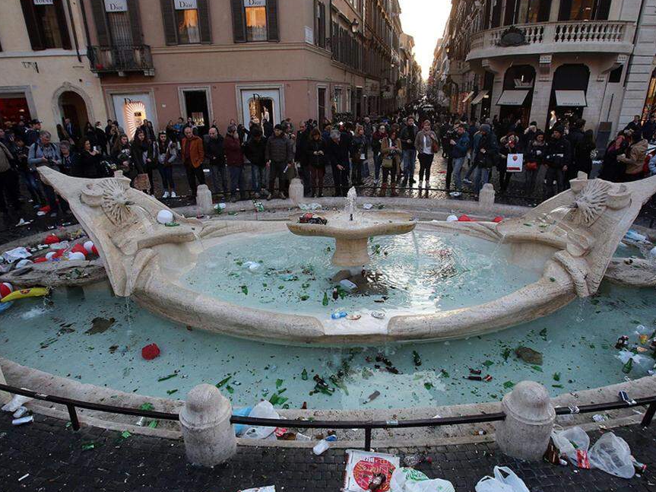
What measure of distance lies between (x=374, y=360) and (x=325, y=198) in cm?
612

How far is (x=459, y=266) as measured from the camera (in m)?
6.56

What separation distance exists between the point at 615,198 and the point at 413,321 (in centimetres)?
354

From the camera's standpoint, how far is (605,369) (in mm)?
4640

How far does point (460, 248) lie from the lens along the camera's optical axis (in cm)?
721

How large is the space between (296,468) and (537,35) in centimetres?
2172

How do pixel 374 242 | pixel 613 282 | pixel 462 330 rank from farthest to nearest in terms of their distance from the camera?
pixel 374 242 → pixel 613 282 → pixel 462 330

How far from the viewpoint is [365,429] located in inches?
128

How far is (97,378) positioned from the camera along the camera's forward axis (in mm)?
4588

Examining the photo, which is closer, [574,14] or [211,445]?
[211,445]

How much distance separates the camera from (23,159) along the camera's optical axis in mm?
10144

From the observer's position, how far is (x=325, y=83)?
21251 millimetres

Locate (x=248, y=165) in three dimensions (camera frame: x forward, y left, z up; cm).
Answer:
(1657, 310, 312)

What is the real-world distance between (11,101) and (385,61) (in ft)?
120

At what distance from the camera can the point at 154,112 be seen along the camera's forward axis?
1848 centimetres

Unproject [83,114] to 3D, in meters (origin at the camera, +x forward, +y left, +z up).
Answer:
(21.38, 12.20, 6.56)

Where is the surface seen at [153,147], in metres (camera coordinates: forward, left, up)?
(11.31, 4.61, 2.61)

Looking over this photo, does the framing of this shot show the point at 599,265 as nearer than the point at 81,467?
No

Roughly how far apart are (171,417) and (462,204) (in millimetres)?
8267

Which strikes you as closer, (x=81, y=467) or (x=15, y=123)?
(x=81, y=467)

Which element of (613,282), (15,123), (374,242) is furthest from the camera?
(15,123)

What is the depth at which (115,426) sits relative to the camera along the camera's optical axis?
360cm

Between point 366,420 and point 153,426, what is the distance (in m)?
1.88
